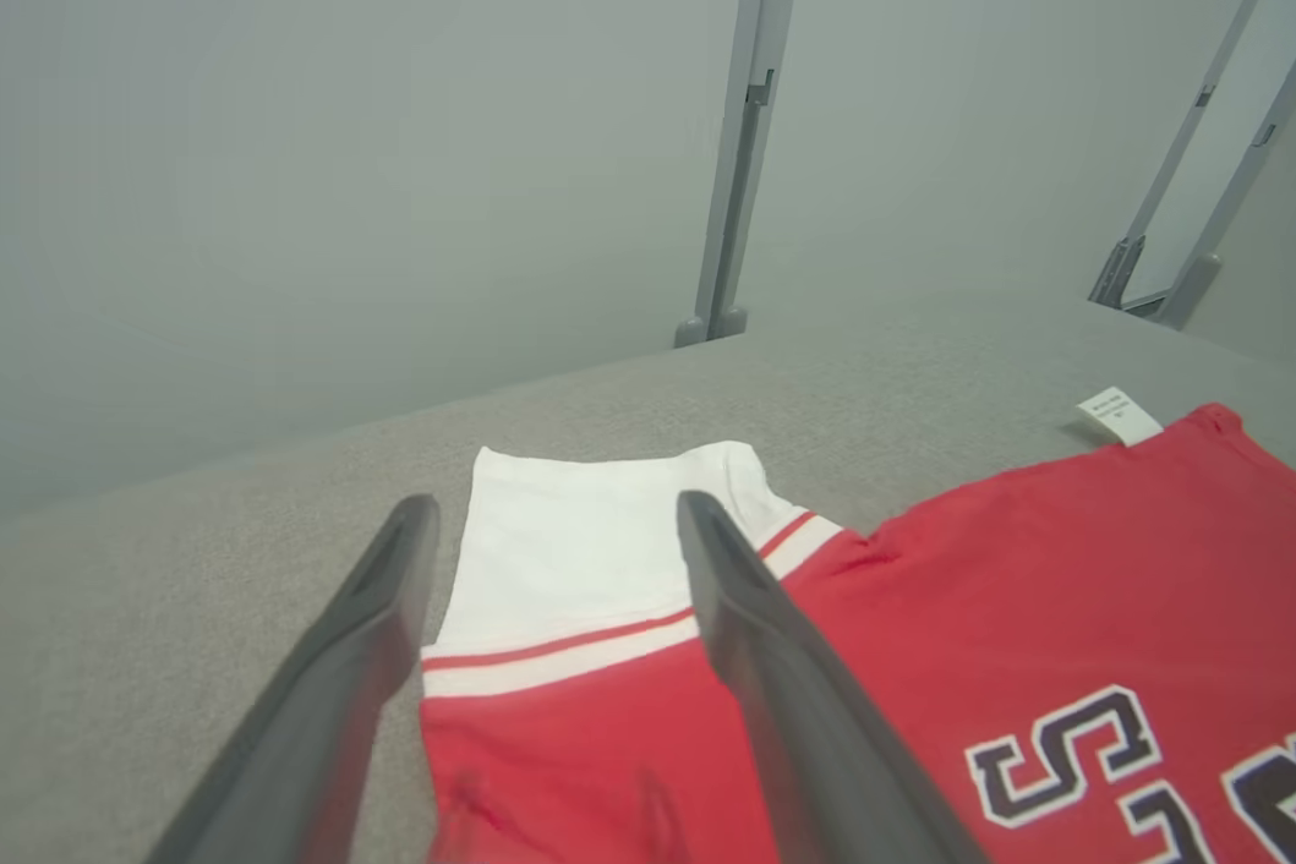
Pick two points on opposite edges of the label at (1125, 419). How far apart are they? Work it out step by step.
Physical size ≈ 3.3 cm
Edges: (1094, 395), (1148, 437)
Size in pixels = √((1148 - 1094)² + (437 - 395)²) = 68 px
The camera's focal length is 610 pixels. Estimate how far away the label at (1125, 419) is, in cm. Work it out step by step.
Distance = focal length · physical size / size in pixels = 610 · 3.3 / 68 = 29.6 cm
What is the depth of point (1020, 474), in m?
0.276
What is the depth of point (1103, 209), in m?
0.981
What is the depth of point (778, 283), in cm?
78.9
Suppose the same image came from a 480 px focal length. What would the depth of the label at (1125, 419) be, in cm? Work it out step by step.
Distance = focal length · physical size / size in pixels = 480 · 3.3 / 68 = 23.3 cm
